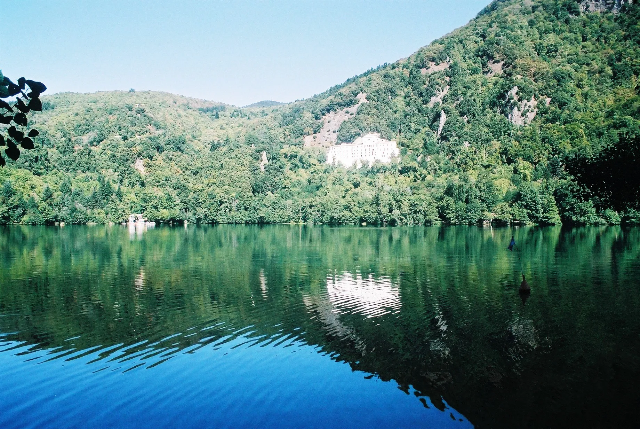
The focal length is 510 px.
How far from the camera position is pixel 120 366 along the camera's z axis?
51.3 feet

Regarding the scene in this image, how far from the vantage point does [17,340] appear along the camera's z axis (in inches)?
721

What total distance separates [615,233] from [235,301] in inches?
2796

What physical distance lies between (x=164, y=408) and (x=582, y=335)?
15.4 metres

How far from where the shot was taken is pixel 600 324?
819 inches

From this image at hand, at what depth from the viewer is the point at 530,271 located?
36.6 m

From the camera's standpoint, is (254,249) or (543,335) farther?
(254,249)

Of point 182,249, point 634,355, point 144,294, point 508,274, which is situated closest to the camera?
point 634,355

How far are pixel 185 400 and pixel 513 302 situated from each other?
1801 cm

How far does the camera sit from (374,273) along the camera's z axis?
120 feet

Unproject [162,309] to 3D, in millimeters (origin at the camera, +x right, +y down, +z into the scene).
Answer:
(-7313, 4430, 23594)

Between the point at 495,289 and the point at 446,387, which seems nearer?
the point at 446,387

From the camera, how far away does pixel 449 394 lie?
44.8ft

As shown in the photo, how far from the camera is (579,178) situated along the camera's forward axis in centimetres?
2452

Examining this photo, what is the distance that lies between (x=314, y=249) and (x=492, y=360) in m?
42.3

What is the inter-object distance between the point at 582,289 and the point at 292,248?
1390 inches

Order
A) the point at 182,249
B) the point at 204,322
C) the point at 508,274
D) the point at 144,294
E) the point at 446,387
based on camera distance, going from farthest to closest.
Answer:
the point at 182,249, the point at 508,274, the point at 144,294, the point at 204,322, the point at 446,387

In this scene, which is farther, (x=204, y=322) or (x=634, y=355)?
(x=204, y=322)

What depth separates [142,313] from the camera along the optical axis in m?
22.6

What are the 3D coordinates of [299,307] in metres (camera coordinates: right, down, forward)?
(-0.98, 4.50, 24.52)

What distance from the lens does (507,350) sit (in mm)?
17359

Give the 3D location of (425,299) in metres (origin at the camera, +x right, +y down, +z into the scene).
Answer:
(5.54, 4.43, 26.50)

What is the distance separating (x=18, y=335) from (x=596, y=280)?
1249 inches
